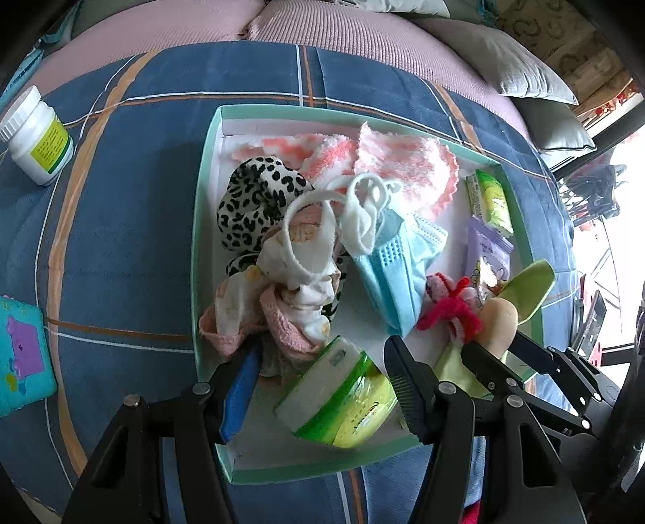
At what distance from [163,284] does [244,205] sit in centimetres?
7.2

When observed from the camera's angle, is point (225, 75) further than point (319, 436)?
Yes

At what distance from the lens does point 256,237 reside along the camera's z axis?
112 mm

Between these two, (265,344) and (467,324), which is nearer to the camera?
(265,344)

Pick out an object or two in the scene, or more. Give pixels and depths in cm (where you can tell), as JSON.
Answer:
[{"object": "purple baby wipes pack", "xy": [485, 254], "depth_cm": 17.7}, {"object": "pink fluffy cloth", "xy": [403, 161], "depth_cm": 15.2}, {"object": "green-rimmed white tray", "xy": [203, 209], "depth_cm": 12.3}, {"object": "teal booklet", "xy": [22, 350]}, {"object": "leopard-print fabric", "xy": [254, 197], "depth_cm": 11.1}, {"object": "white pill bottle", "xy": [36, 137]}]

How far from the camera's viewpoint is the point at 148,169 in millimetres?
138

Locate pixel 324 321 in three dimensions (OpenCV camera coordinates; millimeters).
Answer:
(1, 19, 109)

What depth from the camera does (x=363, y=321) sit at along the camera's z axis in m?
0.154

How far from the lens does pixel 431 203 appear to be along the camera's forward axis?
0.508ft

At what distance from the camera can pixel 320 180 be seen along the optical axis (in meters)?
0.129

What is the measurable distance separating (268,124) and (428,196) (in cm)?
12.5

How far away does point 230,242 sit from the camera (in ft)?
0.384

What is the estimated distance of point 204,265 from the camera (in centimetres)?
12.3

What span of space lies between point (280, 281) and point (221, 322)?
0.031 metres

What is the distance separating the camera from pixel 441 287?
0.151 meters

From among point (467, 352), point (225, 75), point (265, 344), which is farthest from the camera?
point (225, 75)

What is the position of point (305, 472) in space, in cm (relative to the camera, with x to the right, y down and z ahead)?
(-0.9, 10.6, 10.3)

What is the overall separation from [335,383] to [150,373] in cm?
11.0
